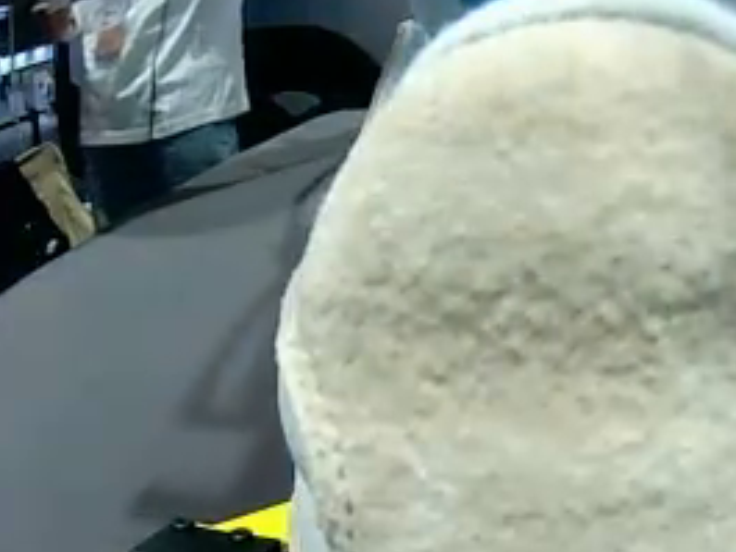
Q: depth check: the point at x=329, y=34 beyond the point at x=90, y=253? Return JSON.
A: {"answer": true}
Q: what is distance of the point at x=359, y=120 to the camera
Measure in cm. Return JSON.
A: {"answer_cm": 82.4}
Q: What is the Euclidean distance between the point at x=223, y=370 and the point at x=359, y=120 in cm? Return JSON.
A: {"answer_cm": 64.1}
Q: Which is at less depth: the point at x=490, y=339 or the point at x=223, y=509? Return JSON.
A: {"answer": "point at x=490, y=339"}
